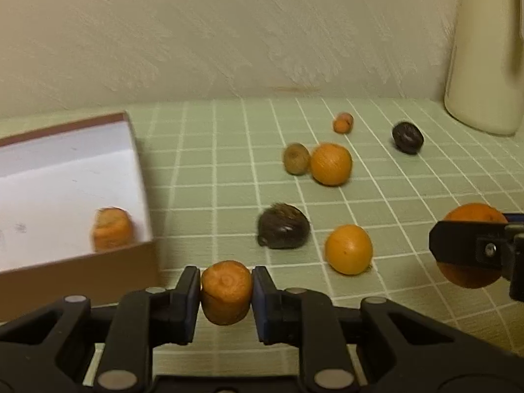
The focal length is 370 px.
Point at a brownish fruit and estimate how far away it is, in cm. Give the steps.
Position in the image: (296, 158)
Edge pixels: (296, 142), (296, 175)
Span in pixels = 175 - 142 = 33 px
True span ~ 3.1 cm
Distance = focal length * true span / span in pixels = 370 * 3.1 / 33 = 34.8 cm
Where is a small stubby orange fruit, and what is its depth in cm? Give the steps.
Position in the image: (226, 292)
Edge pixels: (227, 260), (227, 325)
Span in pixels = 325 - 260 = 65 px
True span ~ 2.6 cm
Distance = focal length * true span / span in pixels = 370 * 2.6 / 65 = 14.8 cm
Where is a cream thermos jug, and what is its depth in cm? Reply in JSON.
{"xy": [492, 43], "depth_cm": 36.2}
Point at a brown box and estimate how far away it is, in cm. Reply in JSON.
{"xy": [3, 282], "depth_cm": 18.5}
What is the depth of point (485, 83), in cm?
39.4
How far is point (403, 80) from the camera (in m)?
0.521
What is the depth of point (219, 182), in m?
0.338
